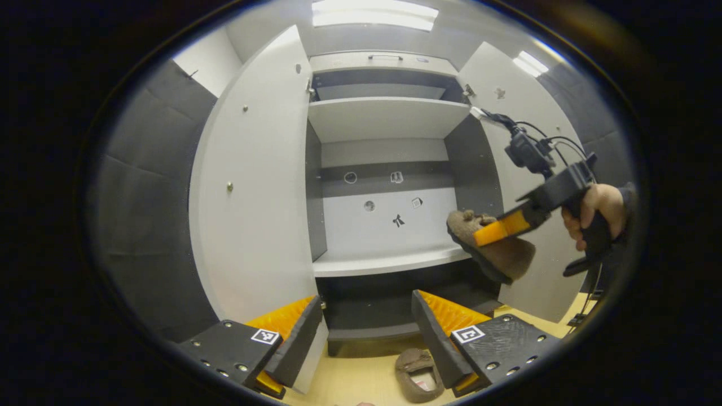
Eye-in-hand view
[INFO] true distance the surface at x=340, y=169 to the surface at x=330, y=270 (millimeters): 382
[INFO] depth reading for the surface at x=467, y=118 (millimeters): 443
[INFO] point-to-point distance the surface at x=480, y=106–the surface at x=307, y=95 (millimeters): 485
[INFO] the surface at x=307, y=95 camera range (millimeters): 375
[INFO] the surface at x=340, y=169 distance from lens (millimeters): 576
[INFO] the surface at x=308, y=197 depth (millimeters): 420
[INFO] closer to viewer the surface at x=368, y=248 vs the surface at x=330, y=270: surface at x=330, y=270
